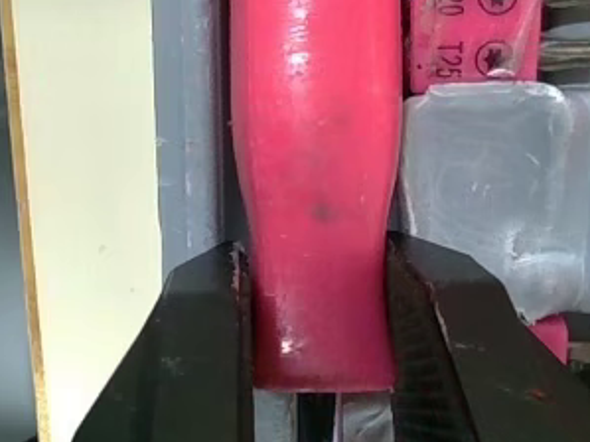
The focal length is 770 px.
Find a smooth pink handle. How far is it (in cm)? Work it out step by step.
Pixel: (310, 20)
Endpoints: (229, 59), (401, 59)
Span in the image = 401 - 229 = 172 px
Real span: about 2.1 cm
Distance from the camera = focal length * real span / span in the image = 770 * 2.1 / 172 = 9.4 cm
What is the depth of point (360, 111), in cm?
9.0
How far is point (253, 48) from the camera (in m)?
0.091
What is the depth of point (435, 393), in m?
0.071
